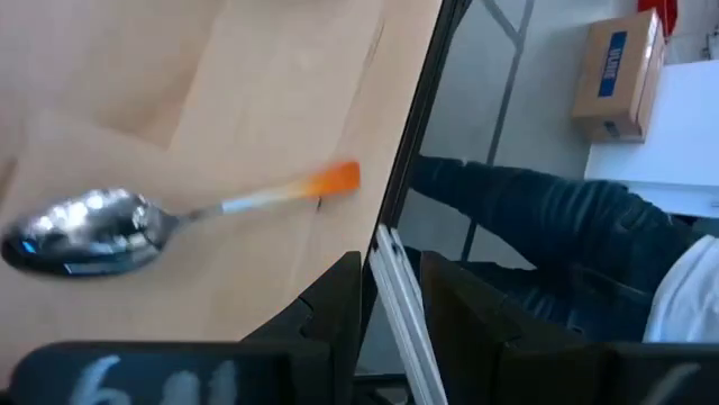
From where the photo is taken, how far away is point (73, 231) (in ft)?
0.47

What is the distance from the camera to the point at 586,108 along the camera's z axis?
2594 mm

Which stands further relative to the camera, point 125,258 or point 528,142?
point 528,142

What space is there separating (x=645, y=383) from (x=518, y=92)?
2.29m

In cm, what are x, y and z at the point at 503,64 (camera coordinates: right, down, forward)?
(75.2, -74.8, 191.8)

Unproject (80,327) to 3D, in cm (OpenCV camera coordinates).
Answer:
(-11.7, 5.1, 15.0)

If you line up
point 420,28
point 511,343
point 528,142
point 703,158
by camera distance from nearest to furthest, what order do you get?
1. point 511,343
2. point 420,28
3. point 528,142
4. point 703,158

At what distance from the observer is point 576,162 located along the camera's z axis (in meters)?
2.81

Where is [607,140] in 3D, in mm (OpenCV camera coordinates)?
(1953, -524, 2871)

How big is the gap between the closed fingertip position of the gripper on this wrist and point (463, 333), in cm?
3.8

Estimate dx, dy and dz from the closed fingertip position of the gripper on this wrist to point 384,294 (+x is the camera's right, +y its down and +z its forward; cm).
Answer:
(0.5, 4.0, 13.3)

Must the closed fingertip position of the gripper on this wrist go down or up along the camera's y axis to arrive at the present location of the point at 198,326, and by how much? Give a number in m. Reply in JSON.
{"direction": "down", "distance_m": 0.042}

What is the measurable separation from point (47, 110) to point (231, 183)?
7.7 centimetres

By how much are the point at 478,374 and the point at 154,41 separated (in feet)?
0.57

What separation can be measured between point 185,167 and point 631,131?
3.28m

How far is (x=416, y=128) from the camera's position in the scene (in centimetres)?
27.6

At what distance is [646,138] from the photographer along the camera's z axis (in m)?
2.73

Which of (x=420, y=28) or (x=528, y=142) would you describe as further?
(x=528, y=142)

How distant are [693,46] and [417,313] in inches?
158.13

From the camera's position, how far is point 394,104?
0.852ft

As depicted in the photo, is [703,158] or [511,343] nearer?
[511,343]

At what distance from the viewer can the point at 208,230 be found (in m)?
0.18

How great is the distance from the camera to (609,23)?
2.57m

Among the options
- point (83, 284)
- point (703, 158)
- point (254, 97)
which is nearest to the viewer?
point (83, 284)

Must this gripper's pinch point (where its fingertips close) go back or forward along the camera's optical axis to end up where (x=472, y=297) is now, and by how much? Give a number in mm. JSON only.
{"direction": "back", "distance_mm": 35}

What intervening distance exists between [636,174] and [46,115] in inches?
135.58

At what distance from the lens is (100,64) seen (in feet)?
0.47
